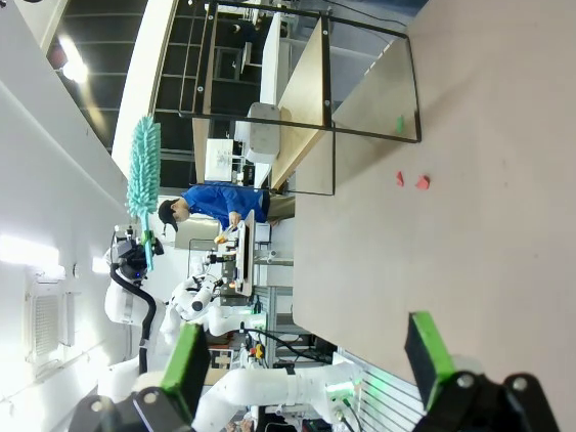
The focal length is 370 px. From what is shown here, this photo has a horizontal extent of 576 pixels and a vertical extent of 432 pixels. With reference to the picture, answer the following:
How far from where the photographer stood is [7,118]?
73.42 inches

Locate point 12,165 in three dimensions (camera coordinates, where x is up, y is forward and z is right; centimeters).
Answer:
(35.8, 201.8, -189.1)

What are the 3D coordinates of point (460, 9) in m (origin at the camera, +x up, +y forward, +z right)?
(0.290, 0.419, 0.242)

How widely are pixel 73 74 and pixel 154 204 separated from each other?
503.2cm

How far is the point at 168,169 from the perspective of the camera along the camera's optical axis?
4931 mm

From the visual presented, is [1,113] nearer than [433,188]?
No

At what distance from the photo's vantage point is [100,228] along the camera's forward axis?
3853 millimetres

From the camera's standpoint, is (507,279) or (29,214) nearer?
(507,279)

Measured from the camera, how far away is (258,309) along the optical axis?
2645 mm

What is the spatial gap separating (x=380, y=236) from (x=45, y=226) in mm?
2871

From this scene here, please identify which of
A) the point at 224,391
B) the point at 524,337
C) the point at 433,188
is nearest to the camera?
the point at 524,337

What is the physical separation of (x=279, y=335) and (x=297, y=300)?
1347 mm

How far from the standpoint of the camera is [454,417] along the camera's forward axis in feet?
0.259

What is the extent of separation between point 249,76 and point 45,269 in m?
3.847

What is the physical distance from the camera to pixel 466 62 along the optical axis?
1.379ft

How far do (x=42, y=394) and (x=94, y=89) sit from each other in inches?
168.94

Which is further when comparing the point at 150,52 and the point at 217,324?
the point at 150,52

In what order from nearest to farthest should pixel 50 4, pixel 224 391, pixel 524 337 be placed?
pixel 524 337 < pixel 224 391 < pixel 50 4

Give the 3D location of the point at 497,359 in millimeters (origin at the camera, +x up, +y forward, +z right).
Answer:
(-156, 336, 230)

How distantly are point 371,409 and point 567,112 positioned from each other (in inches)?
34.45

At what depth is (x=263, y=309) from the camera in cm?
250.3

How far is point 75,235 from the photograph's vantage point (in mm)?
3170

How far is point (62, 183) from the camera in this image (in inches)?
112.19
